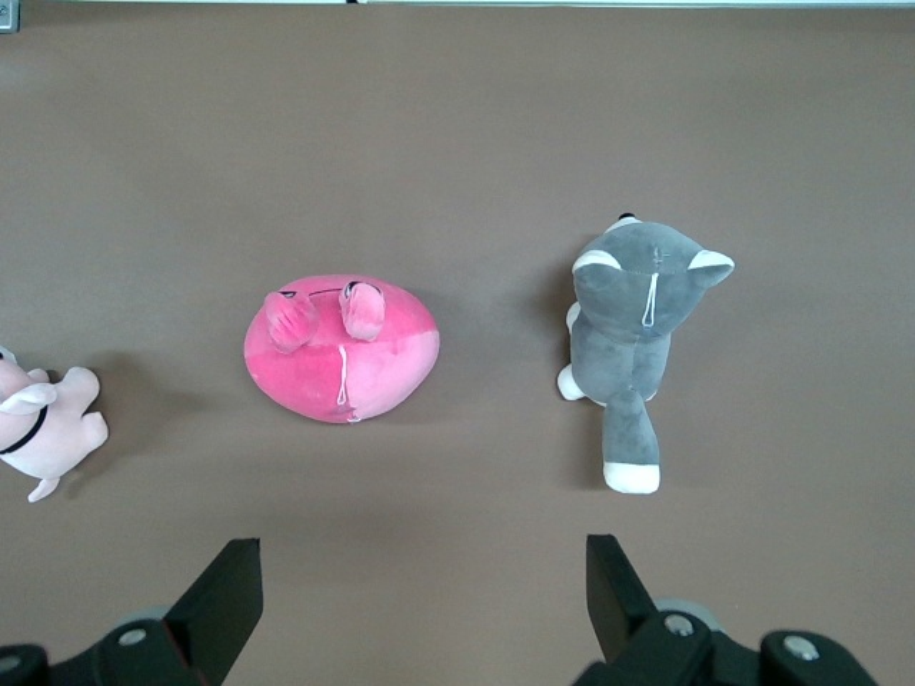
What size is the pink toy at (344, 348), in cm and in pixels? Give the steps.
Physical span ≈ 18.5 cm
Edges: (245, 348), (438, 348)
Apparent span = 438 - 245 = 193 px
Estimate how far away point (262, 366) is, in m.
0.519
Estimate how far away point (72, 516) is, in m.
0.632
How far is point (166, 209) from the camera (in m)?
0.639
